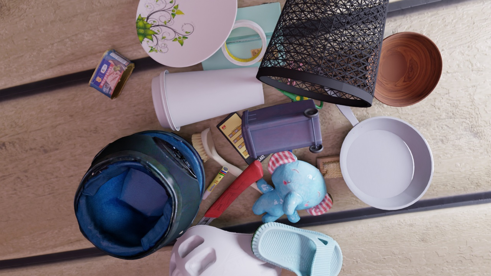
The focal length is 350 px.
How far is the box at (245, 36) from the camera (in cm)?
75.5
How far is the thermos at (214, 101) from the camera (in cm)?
75.7
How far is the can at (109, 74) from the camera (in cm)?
79.5
